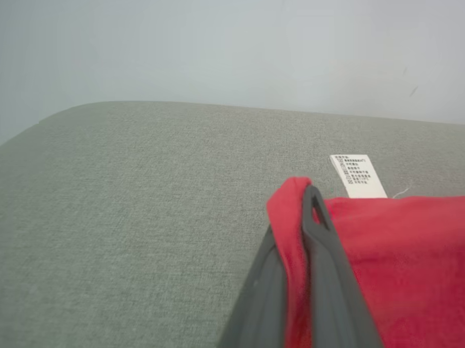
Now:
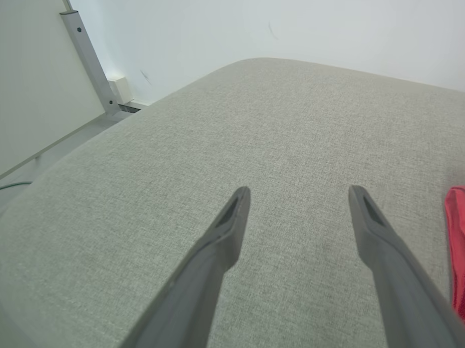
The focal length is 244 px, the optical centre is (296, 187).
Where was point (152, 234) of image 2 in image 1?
out of view
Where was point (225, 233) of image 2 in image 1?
moved
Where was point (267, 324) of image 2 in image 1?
out of view
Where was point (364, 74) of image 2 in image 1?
[228, 122]
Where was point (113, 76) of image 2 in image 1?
out of view
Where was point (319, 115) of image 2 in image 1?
[143, 233]
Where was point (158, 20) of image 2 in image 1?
out of view
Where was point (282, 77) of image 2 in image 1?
[100, 149]
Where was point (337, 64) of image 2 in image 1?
[206, 95]
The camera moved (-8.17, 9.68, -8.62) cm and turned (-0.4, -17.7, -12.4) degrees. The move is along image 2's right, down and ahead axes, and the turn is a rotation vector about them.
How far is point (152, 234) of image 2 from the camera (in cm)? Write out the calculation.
In image 1: out of view, so can't triangulate
Depth by eye ~ 17.9 cm
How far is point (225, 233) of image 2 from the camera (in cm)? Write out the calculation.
In image 1: it moved, so can't triangulate
Depth by eye ~ 8.1 cm
